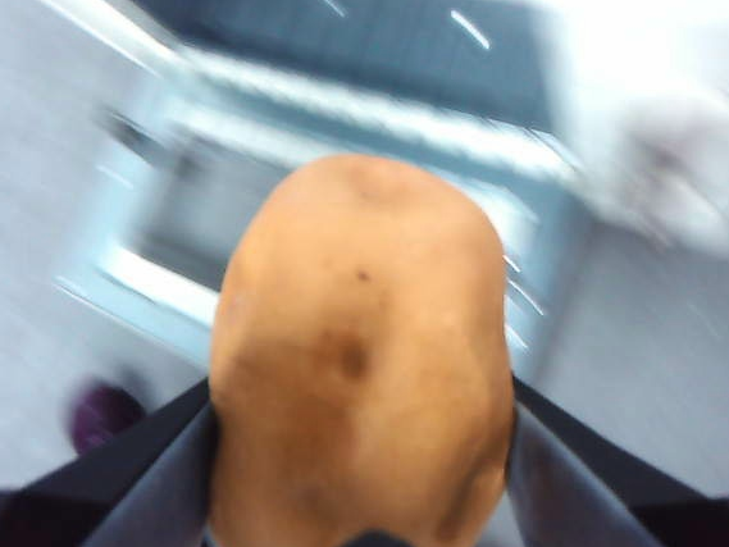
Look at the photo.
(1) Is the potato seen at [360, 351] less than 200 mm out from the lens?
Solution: Yes.
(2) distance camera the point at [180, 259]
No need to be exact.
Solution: 406 mm.
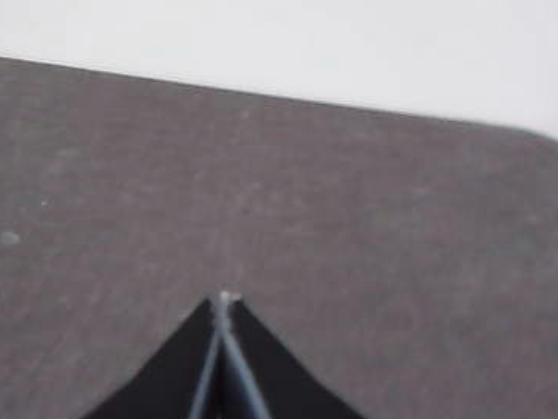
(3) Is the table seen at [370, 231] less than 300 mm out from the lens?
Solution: No.
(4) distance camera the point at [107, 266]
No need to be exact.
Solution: 465 mm.
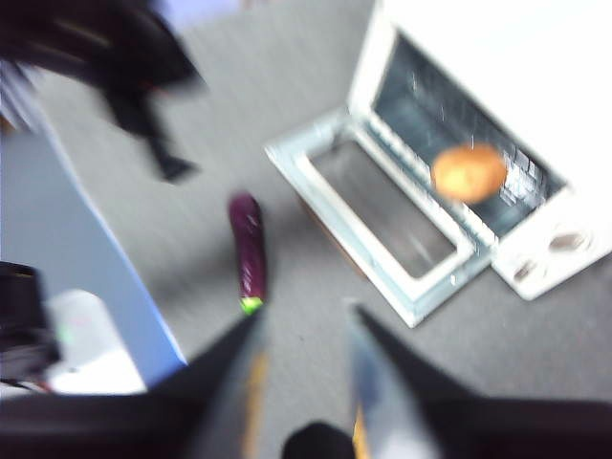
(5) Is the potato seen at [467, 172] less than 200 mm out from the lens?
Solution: No.
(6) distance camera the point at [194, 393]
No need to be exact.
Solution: 77 mm.
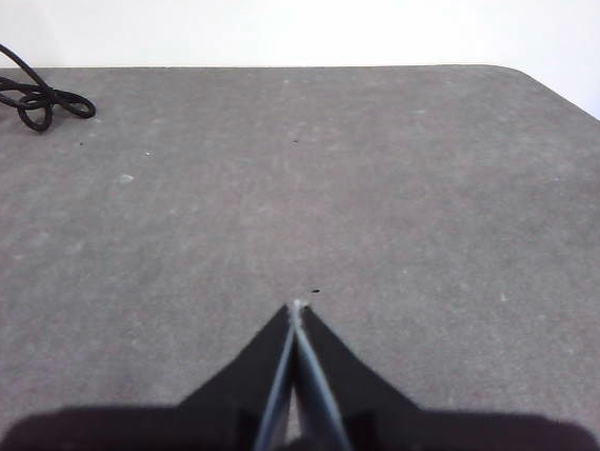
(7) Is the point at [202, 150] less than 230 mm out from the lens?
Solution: No.
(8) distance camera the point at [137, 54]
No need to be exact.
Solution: 743 mm.
